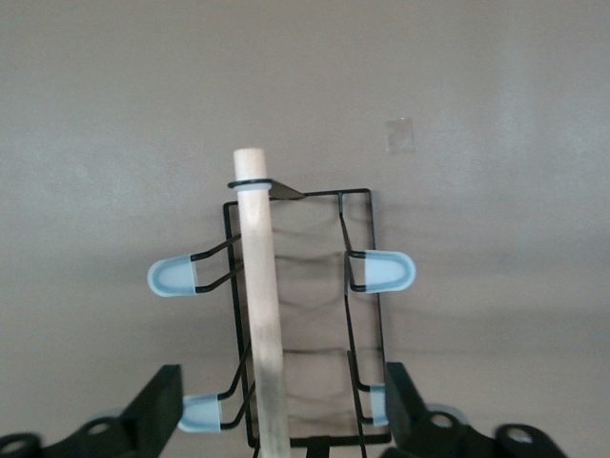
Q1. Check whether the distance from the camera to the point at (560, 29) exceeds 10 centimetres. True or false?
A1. true

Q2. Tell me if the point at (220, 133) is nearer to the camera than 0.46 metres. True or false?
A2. true

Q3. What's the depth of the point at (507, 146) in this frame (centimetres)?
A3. Maybe 30.9 centimetres.

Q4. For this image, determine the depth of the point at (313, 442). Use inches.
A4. It's 13.3 inches away.

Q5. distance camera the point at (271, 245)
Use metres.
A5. The point at (271, 245) sits about 0.157 metres away.

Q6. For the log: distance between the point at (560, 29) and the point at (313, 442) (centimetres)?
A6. They're about 41.4 centimetres apart.

